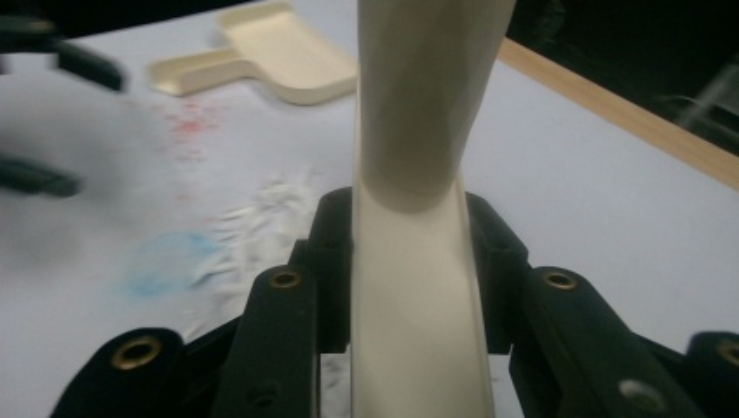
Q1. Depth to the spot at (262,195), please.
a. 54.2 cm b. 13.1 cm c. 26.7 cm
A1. c

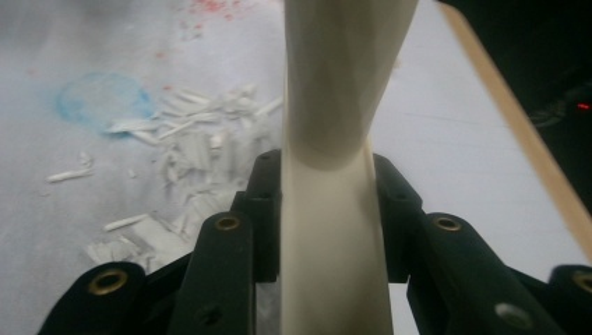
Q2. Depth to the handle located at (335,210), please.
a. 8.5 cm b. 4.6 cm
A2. a

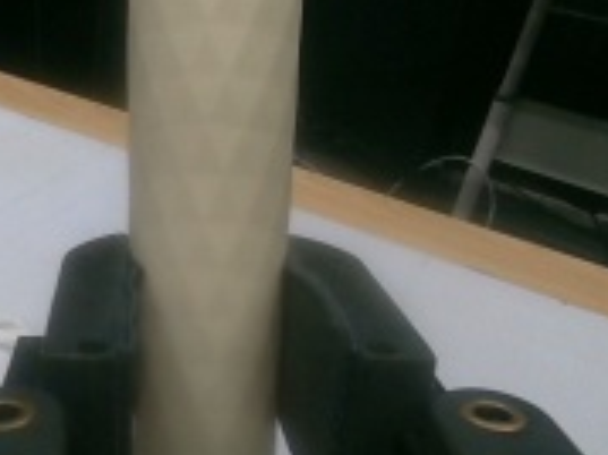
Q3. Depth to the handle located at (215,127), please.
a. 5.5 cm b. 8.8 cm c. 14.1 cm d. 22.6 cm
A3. b

